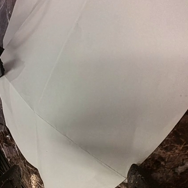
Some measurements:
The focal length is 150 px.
<question>To get the sheet at (114, 101) straight ahead of the gripper, up or down in its camera view?</question>
<answer>Up.</answer>
<question>tcp to the sheet at (114, 101) along the approach axis, how far
[m]</question>
<answer>0.031 m.</answer>
<question>How should I move, left or right, to get my gripper in line with the sheet at (114, 101)?</question>
<answer>Right.</answer>
